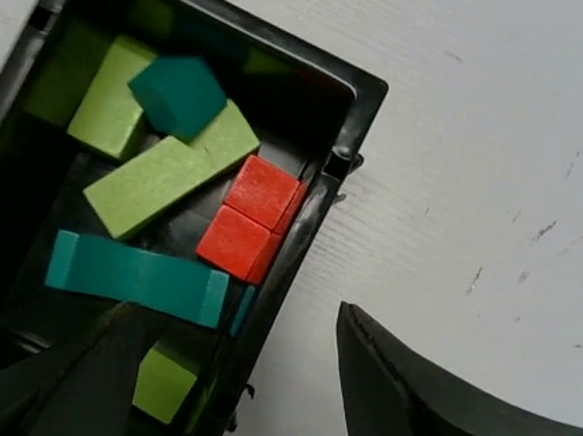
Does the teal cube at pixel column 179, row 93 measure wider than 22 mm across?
yes

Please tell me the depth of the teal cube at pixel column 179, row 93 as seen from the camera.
221 mm

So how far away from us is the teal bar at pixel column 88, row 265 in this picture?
239 mm

